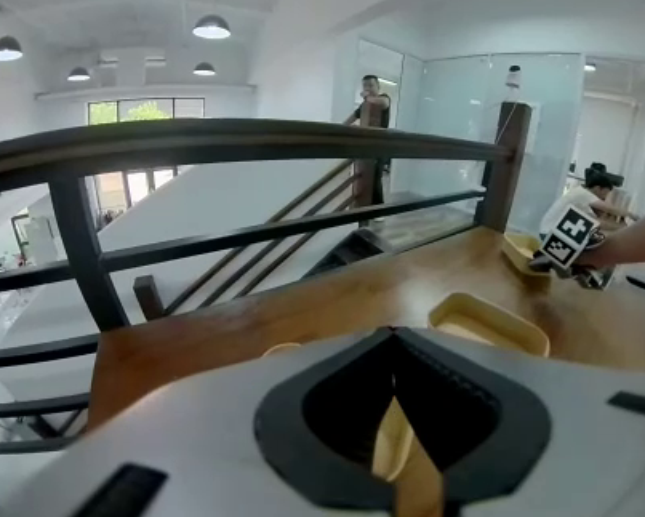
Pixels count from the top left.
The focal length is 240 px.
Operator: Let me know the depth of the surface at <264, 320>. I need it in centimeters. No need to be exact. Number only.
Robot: 39
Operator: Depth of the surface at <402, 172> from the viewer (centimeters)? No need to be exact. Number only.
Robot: 368
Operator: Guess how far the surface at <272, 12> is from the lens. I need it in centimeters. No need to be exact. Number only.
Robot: 326
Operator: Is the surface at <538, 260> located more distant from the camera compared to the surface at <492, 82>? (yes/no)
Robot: No.
